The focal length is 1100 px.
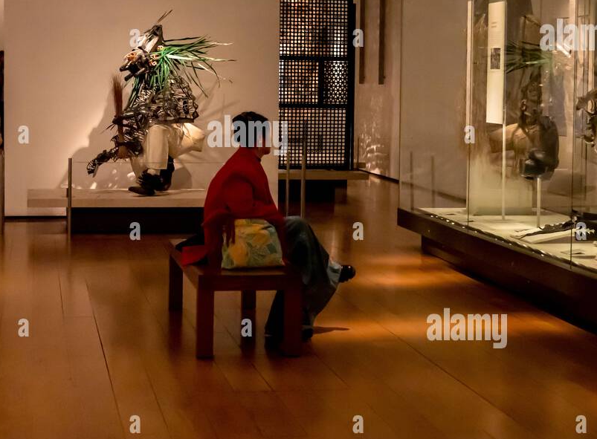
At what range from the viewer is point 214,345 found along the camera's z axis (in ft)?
20.5

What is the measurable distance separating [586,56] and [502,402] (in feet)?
8.67

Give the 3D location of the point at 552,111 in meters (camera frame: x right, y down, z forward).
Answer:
(1.74, -0.75, 7.60)

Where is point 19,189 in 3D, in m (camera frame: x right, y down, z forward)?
(-2.93, -0.32, 11.44)

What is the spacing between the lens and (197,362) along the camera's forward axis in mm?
5869

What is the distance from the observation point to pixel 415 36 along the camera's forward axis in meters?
9.71

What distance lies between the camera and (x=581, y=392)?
5.48 metres

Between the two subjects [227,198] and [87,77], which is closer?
[227,198]

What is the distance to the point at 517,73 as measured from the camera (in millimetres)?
8098

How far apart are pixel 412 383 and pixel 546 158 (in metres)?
2.75

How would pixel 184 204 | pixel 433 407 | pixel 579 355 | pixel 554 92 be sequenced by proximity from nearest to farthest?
pixel 433 407, pixel 579 355, pixel 554 92, pixel 184 204

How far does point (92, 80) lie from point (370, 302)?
16.6ft

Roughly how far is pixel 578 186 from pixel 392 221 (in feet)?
16.3

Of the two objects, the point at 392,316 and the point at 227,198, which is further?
the point at 392,316

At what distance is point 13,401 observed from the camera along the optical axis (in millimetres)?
5074

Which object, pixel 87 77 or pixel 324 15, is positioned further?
pixel 324 15

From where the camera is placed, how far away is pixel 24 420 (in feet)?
15.7

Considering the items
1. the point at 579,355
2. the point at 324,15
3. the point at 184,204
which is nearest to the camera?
the point at 579,355

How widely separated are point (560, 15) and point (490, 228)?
5.61 feet

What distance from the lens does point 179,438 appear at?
15.0 ft

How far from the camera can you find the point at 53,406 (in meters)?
5.01

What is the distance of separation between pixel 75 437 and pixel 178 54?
7.25m

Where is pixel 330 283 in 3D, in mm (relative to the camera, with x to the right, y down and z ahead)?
(184, 370, 6410)
